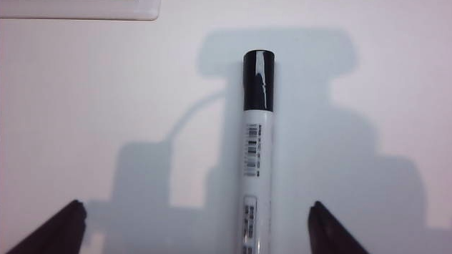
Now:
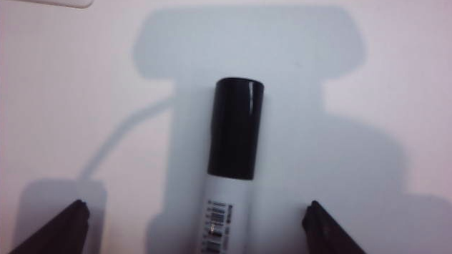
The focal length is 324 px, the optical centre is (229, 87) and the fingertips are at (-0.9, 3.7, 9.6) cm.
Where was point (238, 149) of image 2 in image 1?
[261, 93]
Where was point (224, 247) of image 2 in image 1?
[258, 149]
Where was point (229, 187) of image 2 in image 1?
[258, 115]
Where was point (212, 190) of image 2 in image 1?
[248, 119]
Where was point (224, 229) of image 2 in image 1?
[257, 139]
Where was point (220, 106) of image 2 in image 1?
[248, 68]
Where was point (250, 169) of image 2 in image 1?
[270, 105]
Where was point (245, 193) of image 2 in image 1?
[269, 118]
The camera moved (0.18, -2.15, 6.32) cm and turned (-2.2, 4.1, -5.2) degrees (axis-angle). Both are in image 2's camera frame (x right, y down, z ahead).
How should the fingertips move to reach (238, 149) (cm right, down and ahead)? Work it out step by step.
Match in image 1: (261, 93)
Lens distortion: small
Corrected for the turn = (261, 93) rotated by (2.2, -4.1, 5.2) degrees = (238, 82)
Parallax in y = 82 - 149 = -67 px
Pixels from centre = 82 - 87 = -5 px
Depth = (focal length * move down - pixels from centre * move ahead) / parallax = (324 * (-2.15) - (-5) * 6.32) / (-67) = (-696.6 - (-31.6)) / (-67) = -665 / (-67) = 9.9 cm
Right of the camera = (x - centre x) * depth / focal length = (238 - 229) * 9.9 / 324 = 0.3 cm
Down from the camera = (y - centre y) * depth / focal length = (149 - 87) * 9.9 / 324 = 1.9 cm
Offset = (right, down, depth) - fingertips = (0.3, 1.9, 9.9) - (-0.9, 3.7, 9.6) = (1.2, -1.8, 0.3) cm
Would the fingertips close on that exact spot? maybe
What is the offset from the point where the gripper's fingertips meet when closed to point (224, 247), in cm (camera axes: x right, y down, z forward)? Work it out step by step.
Match in image 1: (258, 149)
Lens distortion: small
Corrected for the turn = (258, 149) rotated by (2.2, -4.1, 5.2) degrees = (230, 137)
Parallax in y = 137 - 247 = -110 px
Pixels from centre = 137 - 87 = 50 px
Depth = (focal length * move down - pixels from centre * move ahead) / parallax = (324 * (-2.15) - 50 * 6.32) / (-110) = (-696.6 - 316) / (-110) = -1012.6 / (-110) = 9.2 cm
Right of the camera = (x - centre x) * depth / focal length = (224 - 229) * 9.2 / 324 = -0.1 cm
Down from the camera = (y - centre y) * depth / focal length = (247 - 87) * 9.2 / 324 = 4.5 cm
Offset = (right, down, depth) - fingertips = (-0.1, 4.5, 9.2) - (-0.9, 3.7, 9.6) = (0.8, 0.8, -0.4) cm
Would the fingertips close on that exact spot? yes
